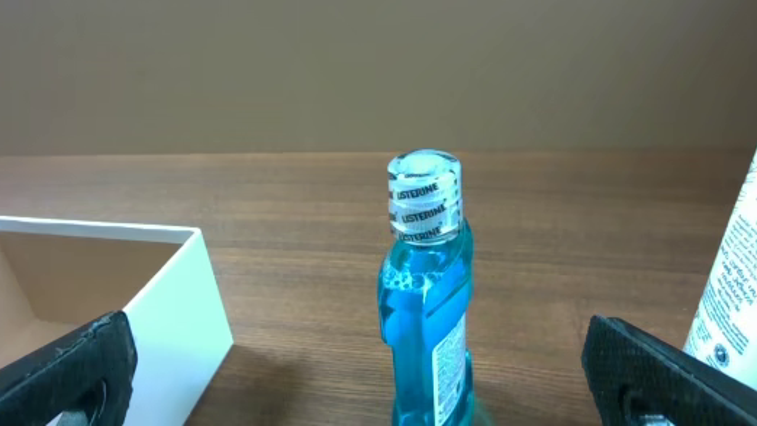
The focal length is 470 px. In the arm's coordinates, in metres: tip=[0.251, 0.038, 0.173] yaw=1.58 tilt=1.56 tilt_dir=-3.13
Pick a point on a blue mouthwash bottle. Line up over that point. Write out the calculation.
Blue mouthwash bottle: pixel (425, 276)
Going straight down, the gripper lands: below the image
Error right in the image ~ 0.018 m
Error up in the image ~ 0.086 m
Image right, in the arm's axes = (cos(yaw), sin(yaw)) = (cos(1.58), sin(1.58)) = (-0.009, 1.000)
Image up, in the arm's axes = (-sin(yaw), cos(yaw)) = (-1.000, -0.009)
Move = error right * image right + error up * image up = 0.018 * (-0.009, 1.000) + 0.086 * (-1.000, -0.009) = (-0.086, 0.017) m
New position = tip + move = (0.251, 0.038) + (-0.086, 0.017) = (0.165, 0.055) m
Length of the move = sqrt((-0.086)**2 + 0.017**2) = 0.088 m
Lined up before moving (within 0.02 m)? 0.088 >= 0.02, so no
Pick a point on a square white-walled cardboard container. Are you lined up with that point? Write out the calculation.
Square white-walled cardboard container: pixel (19, 278)
Going straight down, the gripper lands: below the image
Error right in the image ~ -0.287 m
Error up in the image ~ 0.217 m
Image right, in the arm's axes = (cos(yaw), sin(yaw)) = (cos(1.58), sin(1.58)) = (-0.009, 1.000)
Image up, in the arm's axes = (-sin(yaw), cos(yaw)) = (-1.000, -0.009)
Move = error right * image right + error up * image up = -0.287 * (-0.009, 1.000) + 0.217 * (-1.000, -0.009) = (-0.214, -0.289) m
New position = tip + move = (0.251, 0.038) + (-0.214, -0.289) = (0.037, -0.251) m
Length of the move = sqrt((-0.214)**2 + (-0.289)**2) = 0.360 m
Lined up (within 0.02 m)? 0.360 >= 0.02, so no
